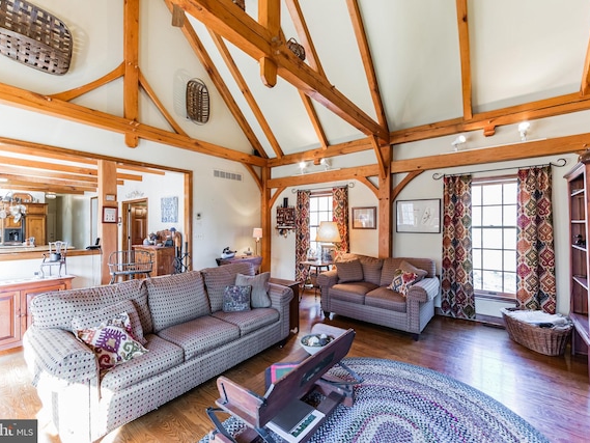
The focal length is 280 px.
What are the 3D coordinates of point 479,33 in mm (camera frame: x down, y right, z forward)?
(-2301, 2265, 3355)

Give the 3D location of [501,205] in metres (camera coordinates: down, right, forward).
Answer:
(-0.23, 3.04, 4.03)

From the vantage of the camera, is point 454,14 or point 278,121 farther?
point 278,121

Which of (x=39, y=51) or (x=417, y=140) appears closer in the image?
(x=39, y=51)

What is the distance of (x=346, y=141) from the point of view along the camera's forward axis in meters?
5.43

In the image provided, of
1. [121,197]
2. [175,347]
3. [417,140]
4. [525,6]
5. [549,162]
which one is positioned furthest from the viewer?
[121,197]

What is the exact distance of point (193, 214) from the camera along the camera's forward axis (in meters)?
5.28

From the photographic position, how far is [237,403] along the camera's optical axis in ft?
5.10

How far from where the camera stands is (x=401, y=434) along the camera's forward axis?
1.92 metres

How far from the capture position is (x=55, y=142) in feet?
11.9

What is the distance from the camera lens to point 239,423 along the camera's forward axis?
80.1 inches

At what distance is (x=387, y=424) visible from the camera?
6.58 ft

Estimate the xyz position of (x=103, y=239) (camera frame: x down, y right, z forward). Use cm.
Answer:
(27, -286, 413)

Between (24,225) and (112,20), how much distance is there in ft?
23.2

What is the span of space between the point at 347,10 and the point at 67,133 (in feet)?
13.4

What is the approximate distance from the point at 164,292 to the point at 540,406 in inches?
135

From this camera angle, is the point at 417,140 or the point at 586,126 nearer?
the point at 586,126

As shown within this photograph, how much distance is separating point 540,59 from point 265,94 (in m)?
4.12

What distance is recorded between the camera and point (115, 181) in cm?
422

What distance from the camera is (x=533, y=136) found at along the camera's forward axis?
368cm

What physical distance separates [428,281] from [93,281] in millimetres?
5088

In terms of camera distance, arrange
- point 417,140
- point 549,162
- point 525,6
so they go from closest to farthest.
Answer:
point 525,6 → point 549,162 → point 417,140

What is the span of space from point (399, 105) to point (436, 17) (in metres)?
1.26
